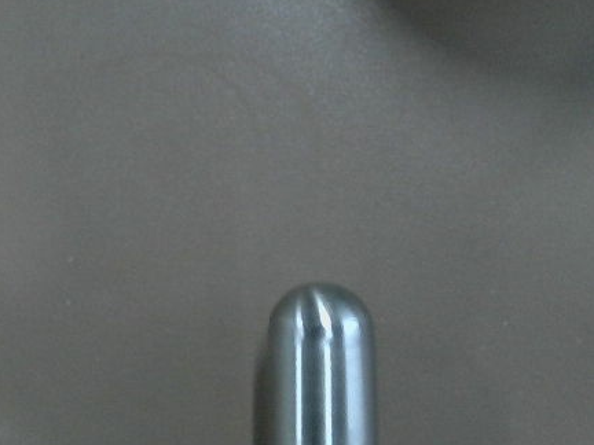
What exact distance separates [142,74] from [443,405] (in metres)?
0.120

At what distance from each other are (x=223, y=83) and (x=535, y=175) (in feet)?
0.290

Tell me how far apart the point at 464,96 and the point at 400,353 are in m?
0.072

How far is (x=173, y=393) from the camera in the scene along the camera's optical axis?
6.63 inches

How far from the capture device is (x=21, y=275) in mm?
168

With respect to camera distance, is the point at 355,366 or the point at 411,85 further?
the point at 411,85

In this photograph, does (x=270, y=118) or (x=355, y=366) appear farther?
(x=270, y=118)

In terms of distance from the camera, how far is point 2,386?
0.546ft

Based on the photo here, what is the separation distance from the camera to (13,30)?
171 mm

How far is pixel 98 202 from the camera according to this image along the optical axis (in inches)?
6.68

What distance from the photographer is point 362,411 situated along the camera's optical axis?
0.488 ft

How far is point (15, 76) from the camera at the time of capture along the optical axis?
170 mm

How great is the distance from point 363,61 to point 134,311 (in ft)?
0.303

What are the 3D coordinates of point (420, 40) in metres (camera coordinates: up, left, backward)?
(0.050, -0.034, -0.176)

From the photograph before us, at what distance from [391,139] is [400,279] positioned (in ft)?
0.125

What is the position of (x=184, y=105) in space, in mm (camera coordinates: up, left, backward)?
(32, 31, -172)

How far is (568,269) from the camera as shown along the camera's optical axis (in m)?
0.175

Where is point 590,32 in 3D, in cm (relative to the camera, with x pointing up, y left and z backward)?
(5.3, -8.1, -17.8)

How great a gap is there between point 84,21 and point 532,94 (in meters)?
0.125

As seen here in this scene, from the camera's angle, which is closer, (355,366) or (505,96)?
(355,366)

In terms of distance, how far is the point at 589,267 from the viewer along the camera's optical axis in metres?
0.175
